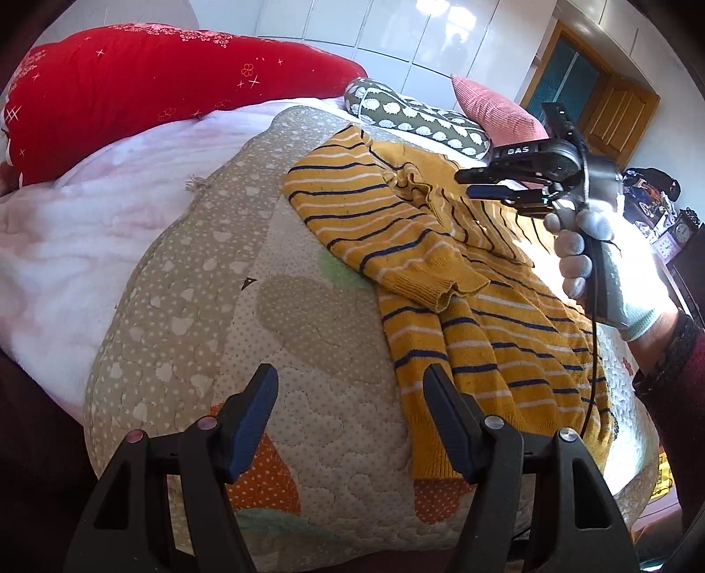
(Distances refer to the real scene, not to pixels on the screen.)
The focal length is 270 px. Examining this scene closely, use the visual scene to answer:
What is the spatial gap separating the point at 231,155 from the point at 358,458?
37.5 cm

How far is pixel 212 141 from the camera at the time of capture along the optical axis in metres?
0.351

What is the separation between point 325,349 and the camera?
0.582 feet

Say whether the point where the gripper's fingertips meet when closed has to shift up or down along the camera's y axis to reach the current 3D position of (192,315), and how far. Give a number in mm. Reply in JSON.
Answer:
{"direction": "up", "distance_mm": 22}

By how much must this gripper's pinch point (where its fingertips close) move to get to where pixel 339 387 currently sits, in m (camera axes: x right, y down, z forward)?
(-0.007, 0.022, 0.034)

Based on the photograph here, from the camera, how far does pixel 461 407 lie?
0.269 ft

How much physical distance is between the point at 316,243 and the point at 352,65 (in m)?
0.973

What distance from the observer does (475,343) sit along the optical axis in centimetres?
18.4

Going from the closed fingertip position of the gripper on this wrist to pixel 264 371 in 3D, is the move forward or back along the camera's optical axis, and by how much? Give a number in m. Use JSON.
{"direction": "back", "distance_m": 0.024}

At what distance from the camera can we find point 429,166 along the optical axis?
1.414 ft

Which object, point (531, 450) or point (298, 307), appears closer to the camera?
point (531, 450)

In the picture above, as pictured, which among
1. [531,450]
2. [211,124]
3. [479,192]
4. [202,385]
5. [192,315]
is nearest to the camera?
[531,450]

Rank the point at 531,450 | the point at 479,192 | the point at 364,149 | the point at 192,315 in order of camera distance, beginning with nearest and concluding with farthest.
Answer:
the point at 531,450
the point at 192,315
the point at 479,192
the point at 364,149

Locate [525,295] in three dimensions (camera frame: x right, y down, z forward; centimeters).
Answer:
(21.3, -0.2, 28.2)

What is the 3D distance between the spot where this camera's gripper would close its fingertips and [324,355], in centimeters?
4.7

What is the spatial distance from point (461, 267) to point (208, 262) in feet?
0.695

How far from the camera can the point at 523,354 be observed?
21.0 cm

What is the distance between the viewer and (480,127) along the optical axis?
1.923ft

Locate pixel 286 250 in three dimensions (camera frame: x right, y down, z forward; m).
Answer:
(-0.057, -0.042, 0.236)

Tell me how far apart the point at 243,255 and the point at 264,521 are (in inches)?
7.72

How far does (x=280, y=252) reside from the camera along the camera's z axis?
231 millimetres

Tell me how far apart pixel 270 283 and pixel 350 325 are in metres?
0.069

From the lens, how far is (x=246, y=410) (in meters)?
0.081

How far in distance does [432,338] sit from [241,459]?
14.8 centimetres

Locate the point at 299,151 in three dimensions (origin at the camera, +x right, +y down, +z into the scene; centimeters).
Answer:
(-7.8, -22.4, 36.9)

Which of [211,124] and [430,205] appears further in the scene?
[211,124]

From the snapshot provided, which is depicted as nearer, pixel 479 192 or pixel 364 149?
pixel 479 192
